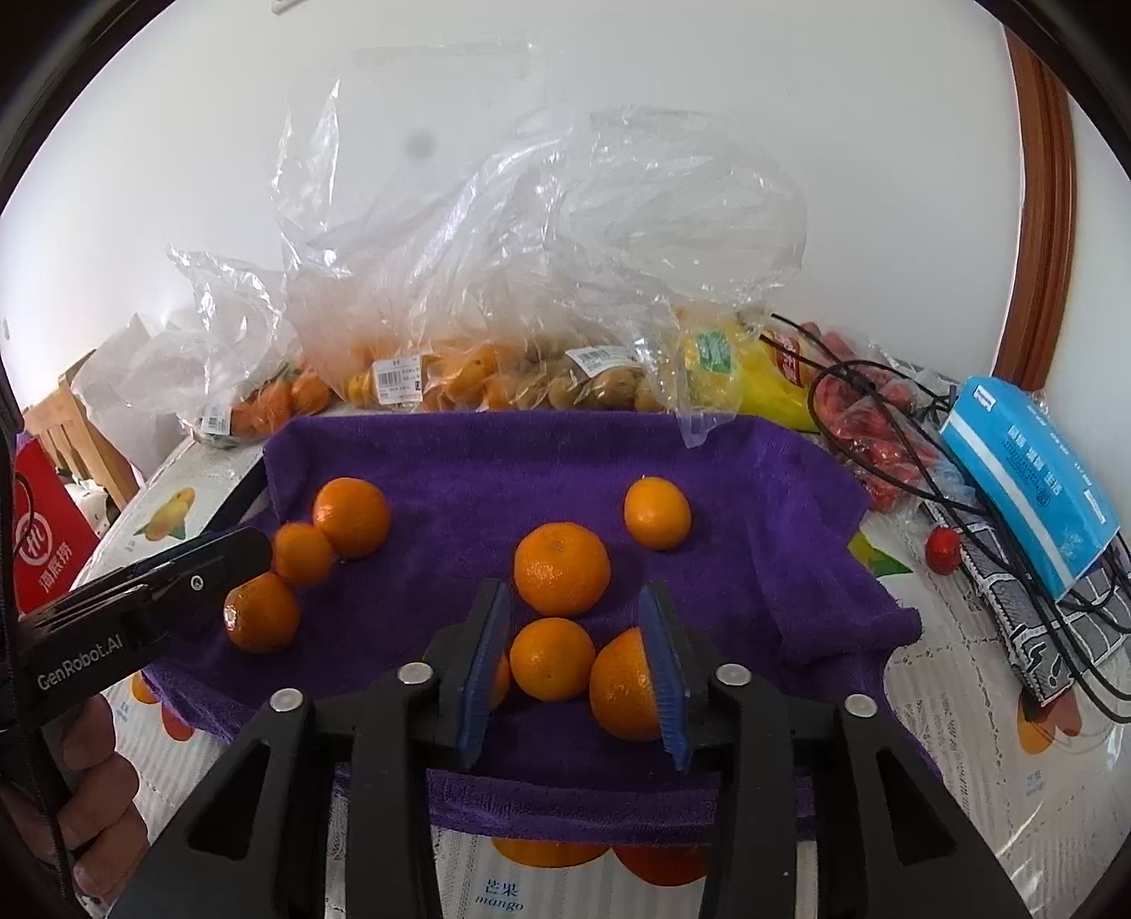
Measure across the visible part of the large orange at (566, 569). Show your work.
Real size ~ 4.0 cm
Endpoints: (514, 569), (610, 569)
Size in the image = 610 - 514 = 96 px
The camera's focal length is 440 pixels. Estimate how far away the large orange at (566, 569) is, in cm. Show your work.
Distance = focal length * real size / size in the image = 440 * 4.0 / 96 = 18.3 cm
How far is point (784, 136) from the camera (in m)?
0.259
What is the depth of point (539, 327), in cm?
29.7
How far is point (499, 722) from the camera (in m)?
0.148
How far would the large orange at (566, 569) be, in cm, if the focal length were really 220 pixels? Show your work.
Distance = focal length * real size / size in the image = 220 * 4.0 / 96 = 9.2 cm
